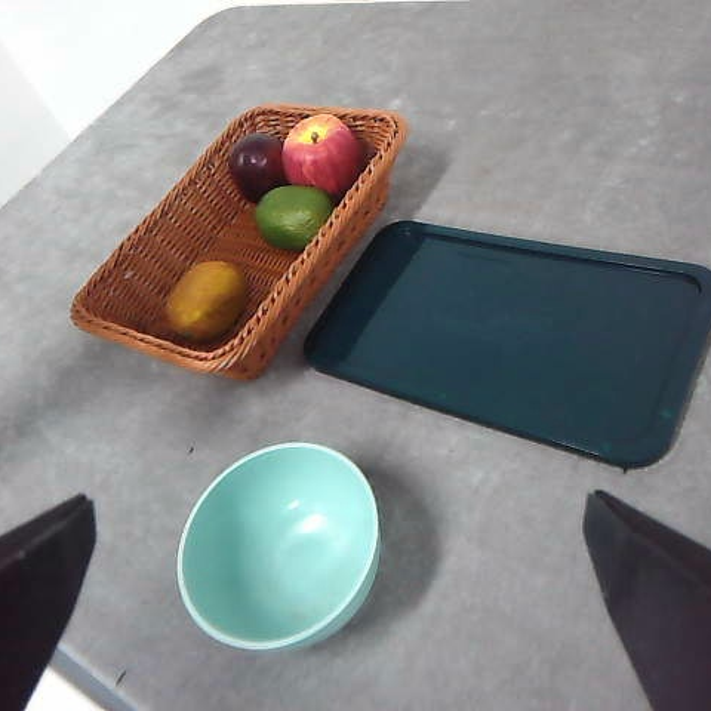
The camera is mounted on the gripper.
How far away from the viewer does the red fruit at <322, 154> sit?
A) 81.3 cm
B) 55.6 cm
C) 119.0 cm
B
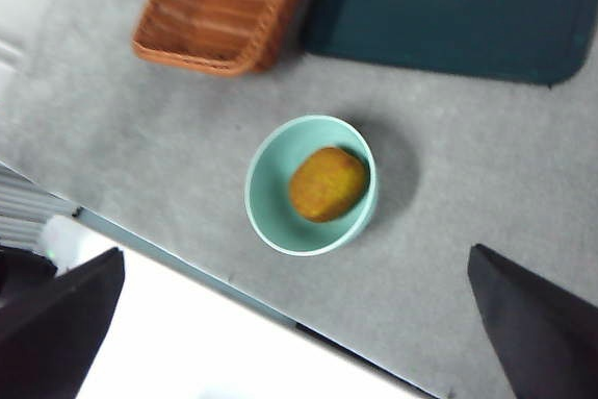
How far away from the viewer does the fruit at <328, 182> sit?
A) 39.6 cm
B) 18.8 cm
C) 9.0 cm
A
